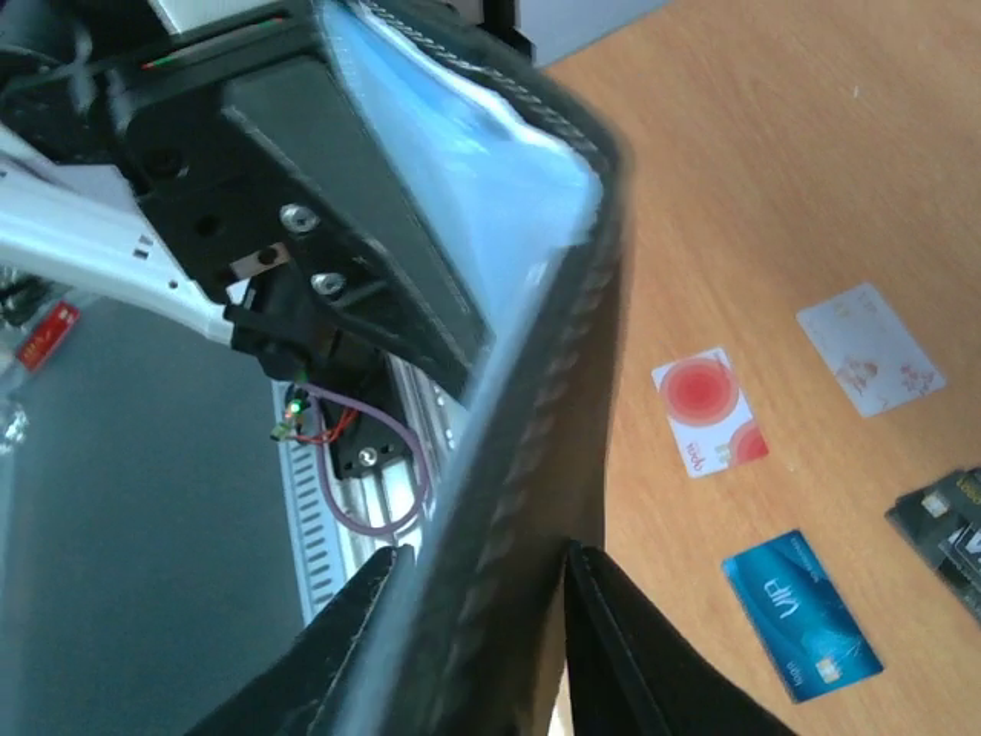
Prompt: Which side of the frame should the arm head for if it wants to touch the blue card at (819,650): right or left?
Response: Right

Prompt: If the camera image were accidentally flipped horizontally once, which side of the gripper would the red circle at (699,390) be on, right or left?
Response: Left

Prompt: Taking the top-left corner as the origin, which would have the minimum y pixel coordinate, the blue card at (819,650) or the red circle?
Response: The red circle

